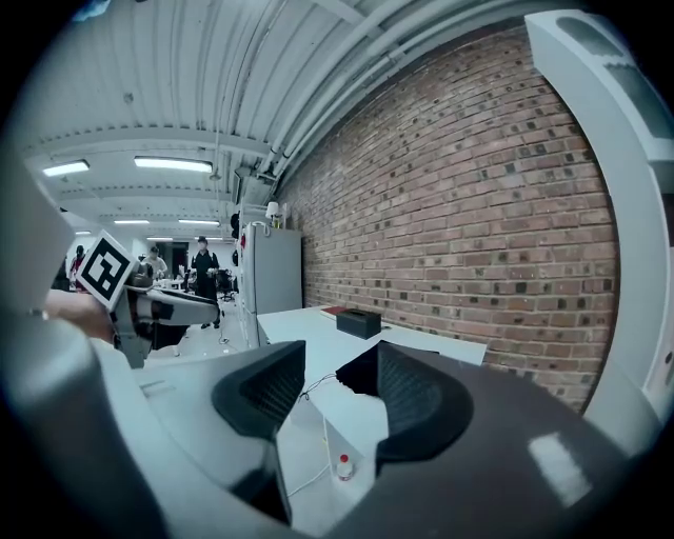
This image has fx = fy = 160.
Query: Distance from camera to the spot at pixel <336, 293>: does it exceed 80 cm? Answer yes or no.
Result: Yes
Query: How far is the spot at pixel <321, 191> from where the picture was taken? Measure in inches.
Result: ~57.0 in
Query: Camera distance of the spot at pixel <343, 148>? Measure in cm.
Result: ~117.7 cm
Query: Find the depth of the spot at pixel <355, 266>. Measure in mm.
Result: ~1103 mm
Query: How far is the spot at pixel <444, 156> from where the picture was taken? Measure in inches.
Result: ~23.2 in
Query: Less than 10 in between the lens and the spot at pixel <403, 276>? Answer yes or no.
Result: No
